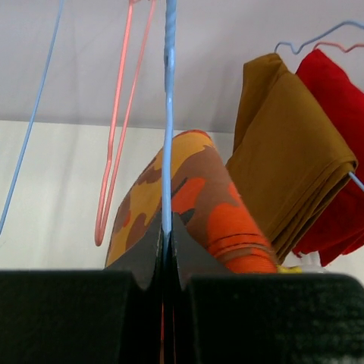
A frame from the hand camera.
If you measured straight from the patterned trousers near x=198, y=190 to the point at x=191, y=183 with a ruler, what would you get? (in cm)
1.4 cm
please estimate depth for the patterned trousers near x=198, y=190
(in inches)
6.8 in
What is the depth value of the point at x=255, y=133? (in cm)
51.2 cm
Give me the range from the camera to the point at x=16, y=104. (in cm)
68.0 cm
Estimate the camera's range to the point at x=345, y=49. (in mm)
654 mm
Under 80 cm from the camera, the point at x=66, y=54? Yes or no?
yes
